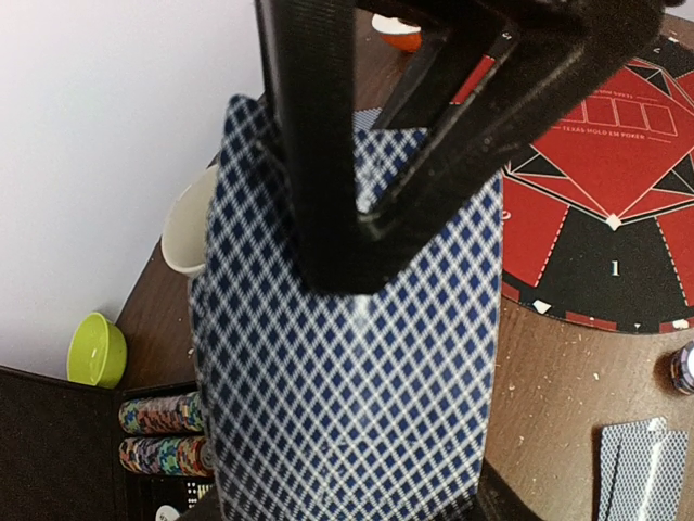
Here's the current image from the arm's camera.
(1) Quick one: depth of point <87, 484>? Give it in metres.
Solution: Somewhere near 0.273 metres.
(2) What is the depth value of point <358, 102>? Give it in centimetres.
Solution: Point <358, 102> sits about 44.2 centimetres away.
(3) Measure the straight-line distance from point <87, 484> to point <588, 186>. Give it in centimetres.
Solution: Close to 59.7 centimetres.
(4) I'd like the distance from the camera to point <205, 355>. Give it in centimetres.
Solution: Approximately 5.6 centimetres.
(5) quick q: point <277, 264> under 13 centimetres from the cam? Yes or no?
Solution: Yes.
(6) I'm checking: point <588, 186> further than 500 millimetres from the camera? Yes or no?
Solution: No.
